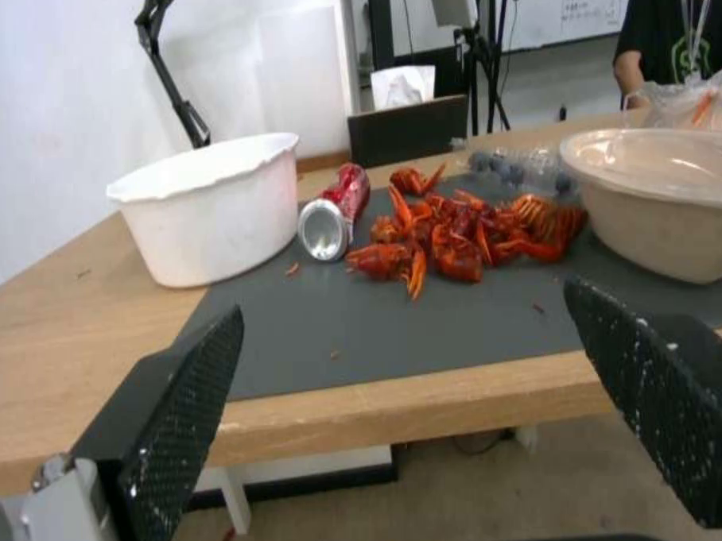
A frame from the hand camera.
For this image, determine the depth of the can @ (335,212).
Approximately 0.411 m.
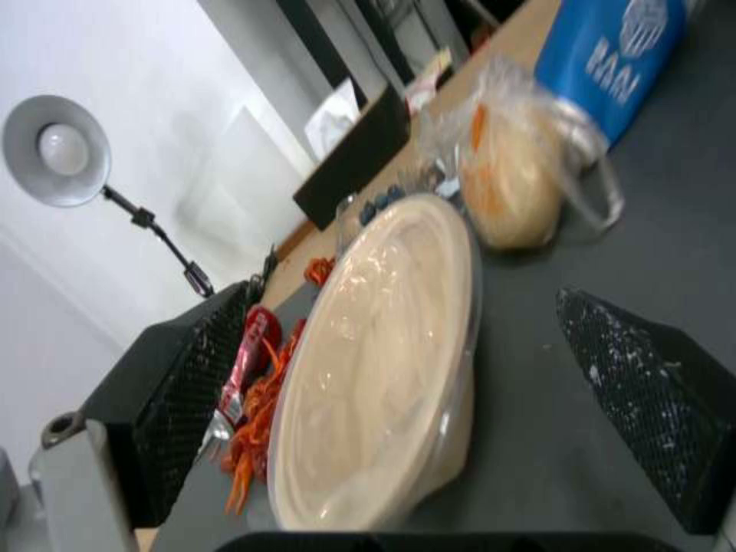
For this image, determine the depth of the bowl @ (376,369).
Approximately 0.256 m.
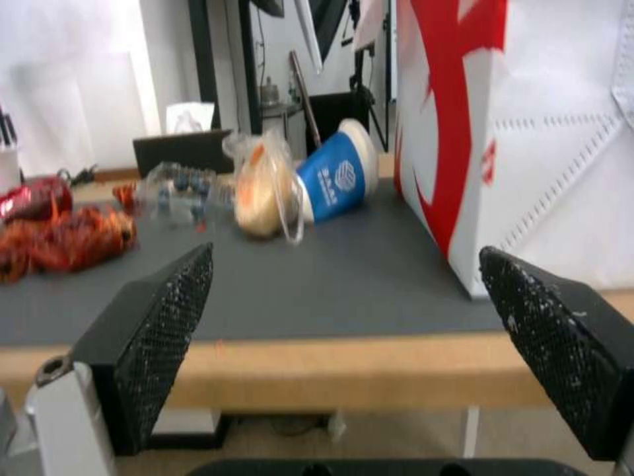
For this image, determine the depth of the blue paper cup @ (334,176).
Approximately 0.423 m.
